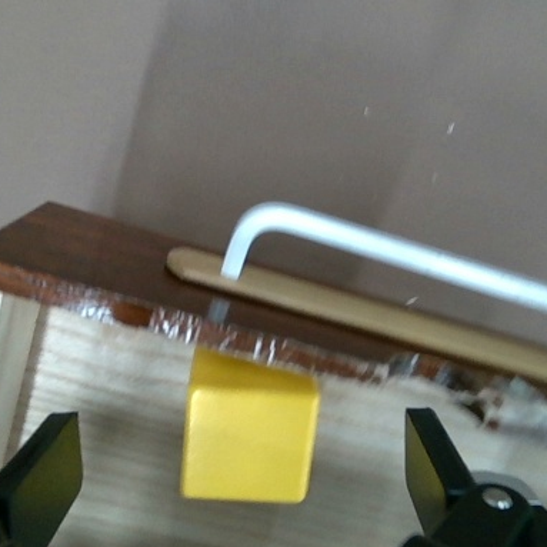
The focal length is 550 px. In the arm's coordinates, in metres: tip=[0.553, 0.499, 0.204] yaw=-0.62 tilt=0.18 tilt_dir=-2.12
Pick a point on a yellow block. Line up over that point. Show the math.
Yellow block: at (252, 413)
Where the gripper would land: (254, 219)
Gap right in the picture ≈ 0.002 m
Gap up in the picture ≈ -0.023 m
Picture right, in the arm's axes = (cos(yaw), sin(yaw)) = (cos(-0.62), sin(-0.62)) = (0.814, -0.581)
Picture up, in the arm's axes = (-sin(yaw), cos(yaw)) = (0.581, 0.814)
Move = gap right × picture right + gap up × picture up = 0.002 × (0.814, -0.581) + (-0.023) × (0.581, 0.814) = (-0.012, -0.020) m
New position = tip + move = (0.553, 0.499) + (-0.012, -0.020) = (0.541, 0.479) m
Length of the move = √((-0.012)² + (-0.020)²) = 0.023 m
Lined up before the move (within 0.02 m)? 0.023 ≥ 0.02, so no
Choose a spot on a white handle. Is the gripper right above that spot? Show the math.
White handle: at (302, 223)
Where the gripper would land: (254, 219)
Gap right in the picture ≈ 0.021 m
Gap up in the picture ≈ 0.043 m
Picture right, in the arm's axes = (cos(yaw), sin(yaw)) = (cos(-0.62), sin(-0.62)) = (0.814, -0.581)
Picture up, in the arm's axes = (-sin(yaw), cos(yaw)) = (0.581, 0.814)
Move = gap right × picture right + gap up × picture up = 0.021 × (0.814, -0.581) + 0.043 × (0.581, 0.814) = (0.042, 0.023) m
New position = tip + move = (0.553, 0.499) + (0.042, 0.023) = (0.595, 0.522) m
Length of the move = √(0.042² + 0.023²) = 0.048 m
Lined up (within 0.02 m)? 0.048 ≥ 0.02, so no
